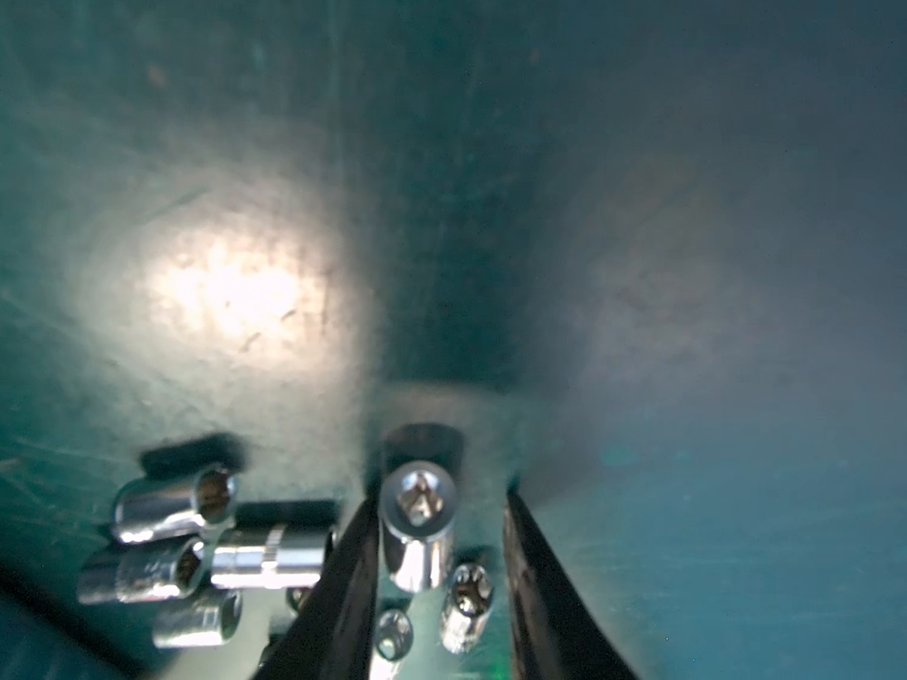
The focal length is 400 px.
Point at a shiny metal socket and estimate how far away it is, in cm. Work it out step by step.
Pixel: (419, 491)
Edges: (382, 522), (453, 531)
Apparent size = √((453 - 382)² + (531 - 522)²) = 72 px
Physical size ≈ 1.4 cm
Distance = focal length × physical size / apparent size = 400 × 1.4 / 72 = 7.8 cm
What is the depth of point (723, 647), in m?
0.148
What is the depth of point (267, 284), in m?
0.060
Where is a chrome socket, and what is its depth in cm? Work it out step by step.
Pixel: (184, 506)
Edges: (169, 479), (178, 536)
Apparent size = √((178 - 169)² + (536 - 479)²) = 58 px
Physical size ≈ 1.1 cm
Distance = focal length × physical size / apparent size = 400 × 1.1 / 58 = 7.6 cm
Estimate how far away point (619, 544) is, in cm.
10.5
